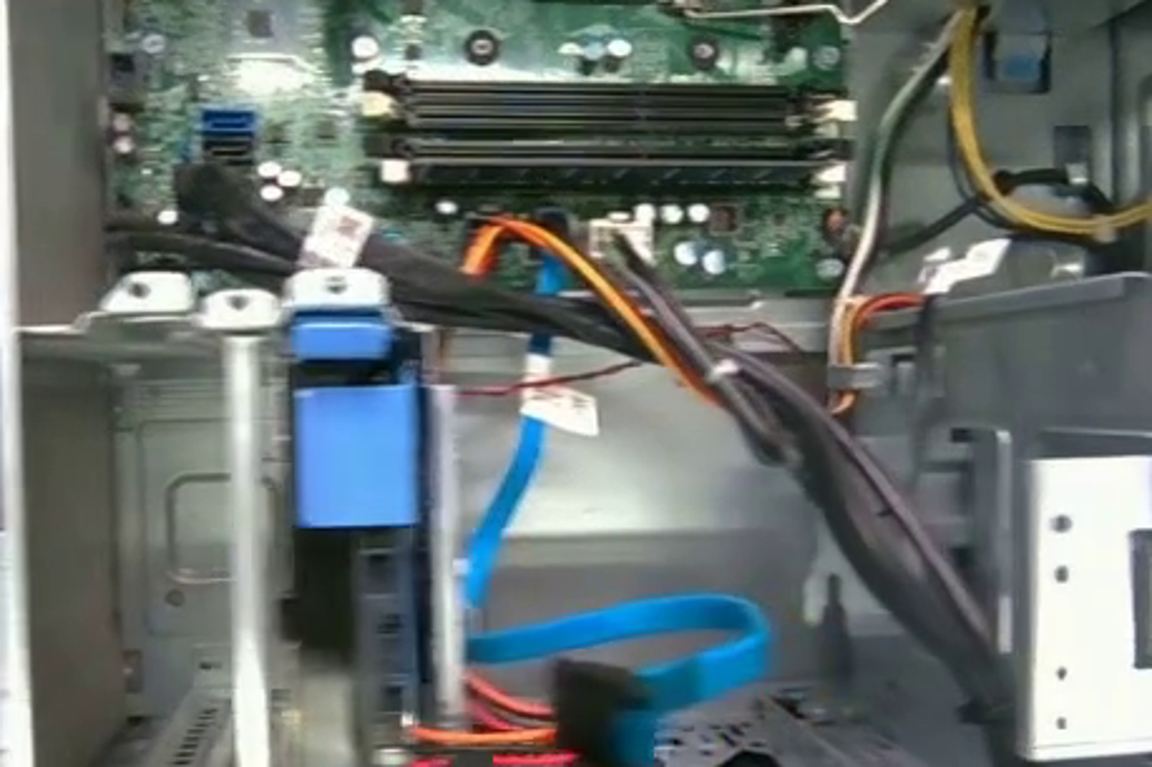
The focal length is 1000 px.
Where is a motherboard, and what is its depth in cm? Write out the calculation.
Pixel: (406, 11)
Edge pixels: (109, 49), (843, 49)
Apparent size = 843 - 109 = 734 px
Real size ≈ 24.4 cm
Distance = focal length · real size / apparent size = 1000 · 24.4 / 734 = 33.2 cm
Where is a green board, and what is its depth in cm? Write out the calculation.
Pixel: (222, 18)
Edge pixels: (109, 47), (841, 47)
Apparent size = 841 - 109 = 732 px
Real size ≈ 24.4 cm
Distance = focal length · real size / apparent size = 1000 · 24.4 / 732 = 33.3 cm
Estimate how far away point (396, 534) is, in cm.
19.4
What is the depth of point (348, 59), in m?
0.324
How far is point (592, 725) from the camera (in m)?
0.144
